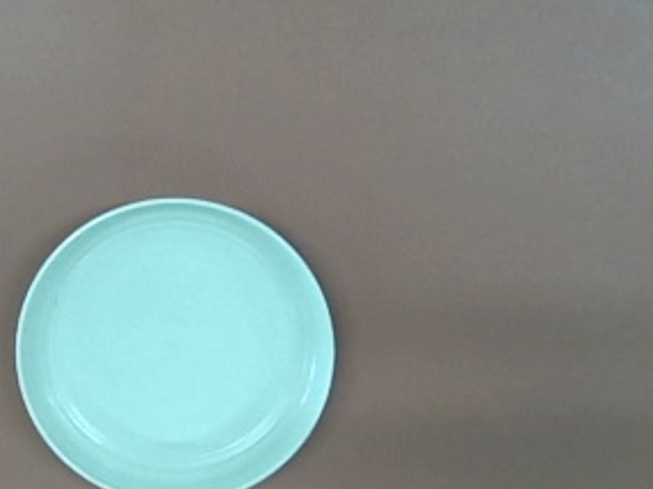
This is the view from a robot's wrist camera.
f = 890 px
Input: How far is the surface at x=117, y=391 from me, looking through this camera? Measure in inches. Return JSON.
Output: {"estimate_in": 22.0}
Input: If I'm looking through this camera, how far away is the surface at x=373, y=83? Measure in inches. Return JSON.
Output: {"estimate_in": 21.8}
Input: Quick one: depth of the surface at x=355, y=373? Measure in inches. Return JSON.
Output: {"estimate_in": 22.9}
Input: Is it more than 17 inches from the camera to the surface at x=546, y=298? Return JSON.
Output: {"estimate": true}
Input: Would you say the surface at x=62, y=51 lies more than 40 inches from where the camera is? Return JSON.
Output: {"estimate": false}
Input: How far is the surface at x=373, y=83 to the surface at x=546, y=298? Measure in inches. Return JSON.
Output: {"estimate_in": 7.0}
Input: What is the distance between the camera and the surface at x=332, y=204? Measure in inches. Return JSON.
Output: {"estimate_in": 22.1}
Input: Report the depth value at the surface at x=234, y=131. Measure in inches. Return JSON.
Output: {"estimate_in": 21.5}
